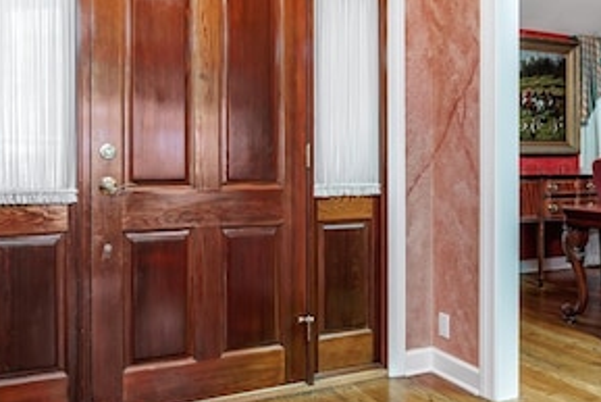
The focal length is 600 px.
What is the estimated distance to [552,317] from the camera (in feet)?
13.7

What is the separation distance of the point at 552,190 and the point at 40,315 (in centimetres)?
481

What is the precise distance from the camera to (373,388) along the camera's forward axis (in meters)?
2.88

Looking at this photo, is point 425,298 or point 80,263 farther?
point 425,298

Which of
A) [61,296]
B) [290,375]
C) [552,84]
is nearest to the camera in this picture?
[61,296]

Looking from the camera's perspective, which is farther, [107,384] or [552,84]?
[552,84]

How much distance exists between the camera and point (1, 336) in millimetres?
2348

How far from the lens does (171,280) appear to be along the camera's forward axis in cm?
262

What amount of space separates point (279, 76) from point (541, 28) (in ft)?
14.1

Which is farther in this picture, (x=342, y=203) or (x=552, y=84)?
(x=552, y=84)

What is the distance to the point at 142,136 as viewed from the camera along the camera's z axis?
2.52 m

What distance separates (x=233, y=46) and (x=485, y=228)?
1.39m

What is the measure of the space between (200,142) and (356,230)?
2.94ft

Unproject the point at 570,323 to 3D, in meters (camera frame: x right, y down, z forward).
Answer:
(1.78, 0.80, 3.97)

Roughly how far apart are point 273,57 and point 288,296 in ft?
3.65

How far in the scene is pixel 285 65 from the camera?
2.76 meters

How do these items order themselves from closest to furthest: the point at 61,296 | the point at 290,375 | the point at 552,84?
the point at 61,296 → the point at 290,375 → the point at 552,84

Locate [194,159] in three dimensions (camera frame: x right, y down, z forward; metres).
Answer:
(-0.46, -0.19, 2.62)

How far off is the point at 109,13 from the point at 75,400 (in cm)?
157

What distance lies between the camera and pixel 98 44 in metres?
2.41

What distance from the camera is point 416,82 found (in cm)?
302

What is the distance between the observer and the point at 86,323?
245 centimetres

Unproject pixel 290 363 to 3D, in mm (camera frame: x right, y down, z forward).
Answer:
(-47, 752, 2850)
